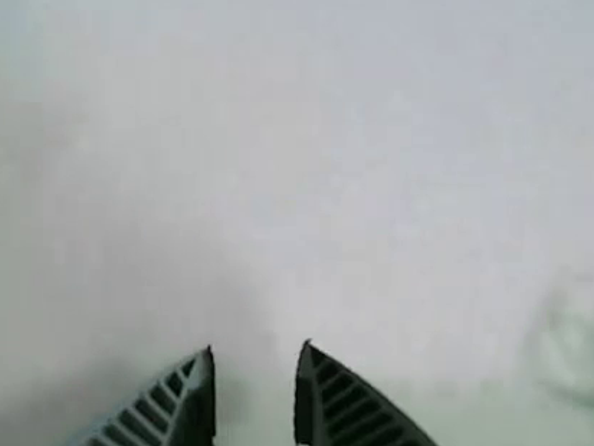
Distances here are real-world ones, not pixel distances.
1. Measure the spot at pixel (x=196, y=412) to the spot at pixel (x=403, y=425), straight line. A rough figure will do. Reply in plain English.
I get 4 centimeters.
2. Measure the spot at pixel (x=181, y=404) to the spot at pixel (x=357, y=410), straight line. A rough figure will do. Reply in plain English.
I get 3 centimeters.
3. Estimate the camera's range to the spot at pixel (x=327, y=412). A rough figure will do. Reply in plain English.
11 centimeters from the camera.
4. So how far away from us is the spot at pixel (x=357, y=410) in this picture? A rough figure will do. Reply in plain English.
Close to 11 centimeters.
